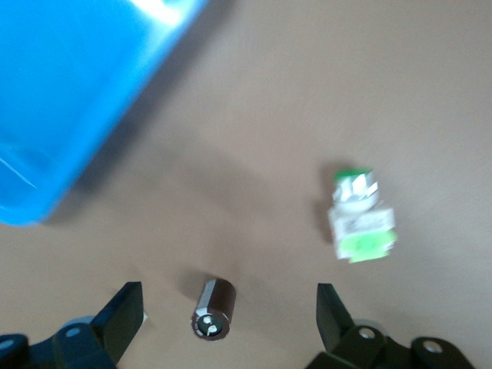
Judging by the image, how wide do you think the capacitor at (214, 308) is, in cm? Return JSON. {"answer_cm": 2.7}
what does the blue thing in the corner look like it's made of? shiny plastic
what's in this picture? a robot gripper's two black fingers are over a plain beige surface with a small dark cylinder, a small silver, white and green item, and part of a blue container.
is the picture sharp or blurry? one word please blurry
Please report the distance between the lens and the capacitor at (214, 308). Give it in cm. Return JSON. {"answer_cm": 21.7}
